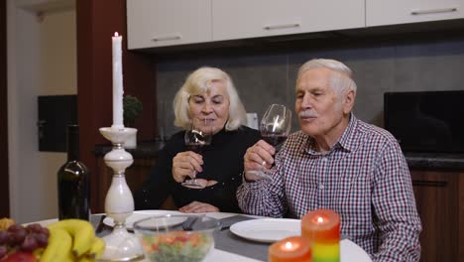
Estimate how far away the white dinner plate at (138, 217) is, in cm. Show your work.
Opposite edges: (105, 224), (178, 211)
Real size ≈ 21.6 cm
Size in the image = √((178 − 105)² + (224 − 211)²) = 74 px
Focal length ≈ 480 px
Depth = focal length × real size ÷ size in the image = 480 × 21.6 ÷ 74 = 140.1 cm
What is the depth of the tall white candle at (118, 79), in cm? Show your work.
Opposite edges: (117, 32), (118, 128)
Real size ≈ 19.6 cm
Size in the image = √((118 − 117)² + (128 − 32)²) = 96 px
Depth = focal length × real size ÷ size in the image = 480 × 19.6 ÷ 96 = 98.0 cm
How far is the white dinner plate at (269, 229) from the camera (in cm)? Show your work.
Opposite edges: (229, 228), (301, 231)
Real size ≈ 18.5 cm
Size in the image = √((301 − 229)² + (231 − 228)²) = 72 px
Depth = focal length × real size ÷ size in the image = 480 × 18.5 ÷ 72 = 123.3 cm
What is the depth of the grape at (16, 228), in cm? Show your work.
Opposite edges: (7, 230), (23, 226)
Real size ≈ 2.6 cm
Size in the image = √((23 − 7)² + (230 − 226)²) = 16 px
Depth = focal length × real size ÷ size in the image = 480 × 2.6 ÷ 16 = 78.0 cm
